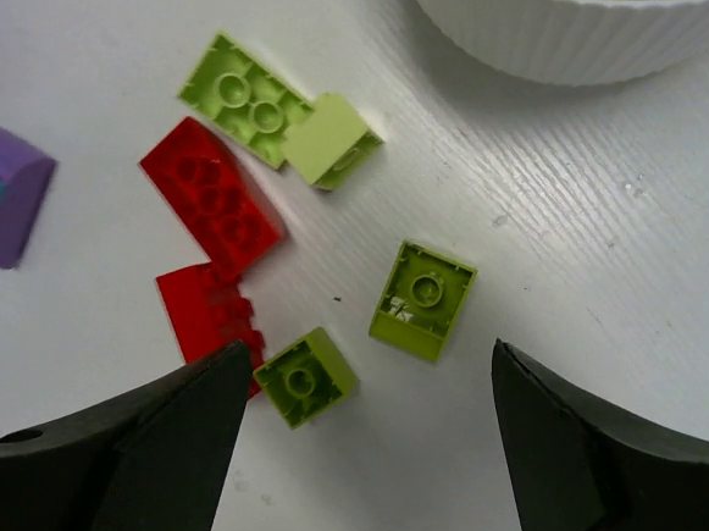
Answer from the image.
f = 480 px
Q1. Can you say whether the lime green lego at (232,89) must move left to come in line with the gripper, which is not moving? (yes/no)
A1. No

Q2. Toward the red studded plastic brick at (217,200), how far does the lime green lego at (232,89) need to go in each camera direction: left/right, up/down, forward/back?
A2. Left: 0.4 inches, down: 1.7 inches, forward: 0.5 inches

